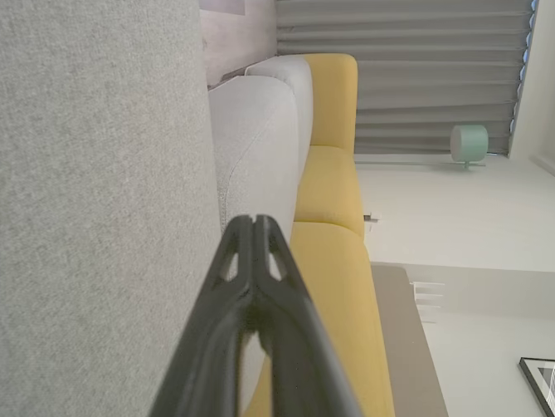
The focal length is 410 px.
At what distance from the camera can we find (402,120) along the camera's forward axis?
3639mm

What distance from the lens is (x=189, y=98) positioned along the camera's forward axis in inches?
11.88

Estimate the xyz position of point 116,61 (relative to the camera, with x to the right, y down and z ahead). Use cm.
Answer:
(-7.9, -7.2, 19.1)

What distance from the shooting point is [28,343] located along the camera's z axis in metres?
0.141

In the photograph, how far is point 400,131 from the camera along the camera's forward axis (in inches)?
144.94

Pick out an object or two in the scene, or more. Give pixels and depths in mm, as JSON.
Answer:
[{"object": "curtain", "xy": [406, 45], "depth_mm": 3386}, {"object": "yellow seat", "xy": [333, 194], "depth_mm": 2041}]

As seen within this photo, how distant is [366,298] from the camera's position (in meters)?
1.358

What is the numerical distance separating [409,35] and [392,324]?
2.606m

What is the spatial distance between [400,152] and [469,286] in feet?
6.320

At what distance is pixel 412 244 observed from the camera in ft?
7.355

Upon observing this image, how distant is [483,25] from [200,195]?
370.4 centimetres

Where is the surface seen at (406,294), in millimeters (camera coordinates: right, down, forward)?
(568, 379, 1847)

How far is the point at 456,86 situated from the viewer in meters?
3.485

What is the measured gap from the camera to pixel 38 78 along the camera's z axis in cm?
13.9

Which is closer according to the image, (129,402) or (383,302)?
(129,402)

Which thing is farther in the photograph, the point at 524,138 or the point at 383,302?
the point at 524,138

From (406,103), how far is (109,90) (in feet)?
12.122

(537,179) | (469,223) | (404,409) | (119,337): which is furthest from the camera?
(537,179)
